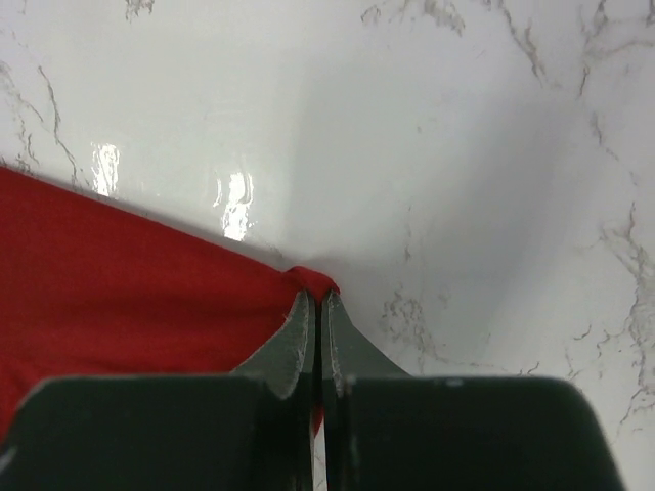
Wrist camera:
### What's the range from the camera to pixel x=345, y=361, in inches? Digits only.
3.3

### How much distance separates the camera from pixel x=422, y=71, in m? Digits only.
0.132

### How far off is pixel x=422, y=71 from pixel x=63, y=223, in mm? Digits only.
160

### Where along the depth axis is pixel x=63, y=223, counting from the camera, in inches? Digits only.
6.8

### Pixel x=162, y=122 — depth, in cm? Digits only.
15.5

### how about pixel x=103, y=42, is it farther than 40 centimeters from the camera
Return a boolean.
False

